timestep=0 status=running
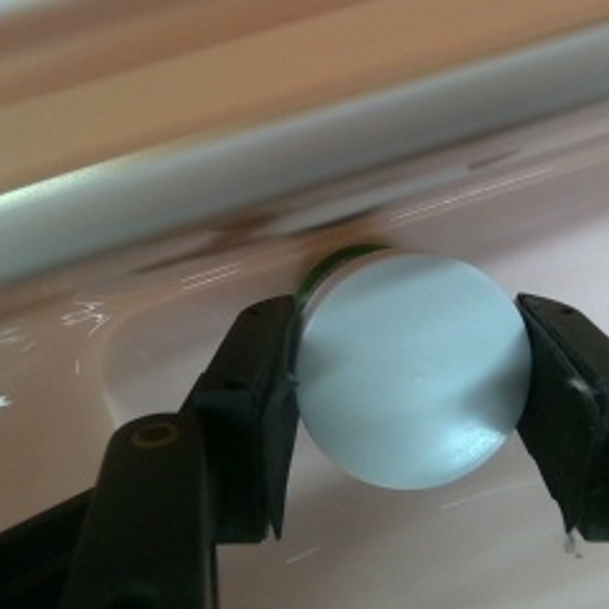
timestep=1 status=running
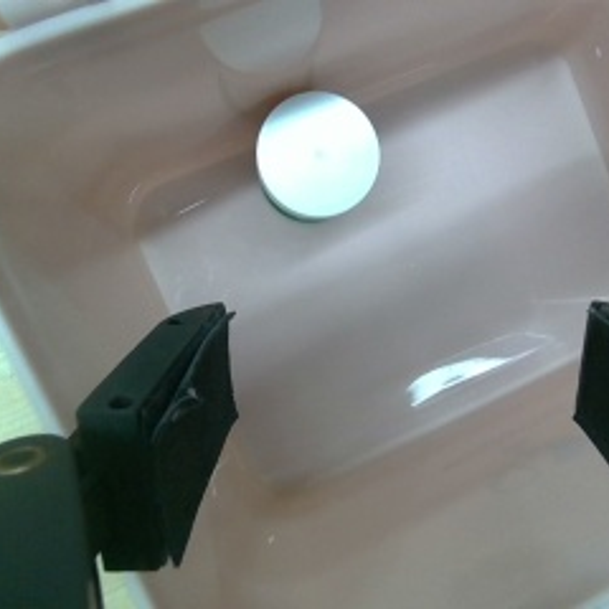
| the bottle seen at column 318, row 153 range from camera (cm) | 18 |
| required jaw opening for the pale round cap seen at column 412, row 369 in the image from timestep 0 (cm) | 4 |
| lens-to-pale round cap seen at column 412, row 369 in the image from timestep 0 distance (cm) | 9 |
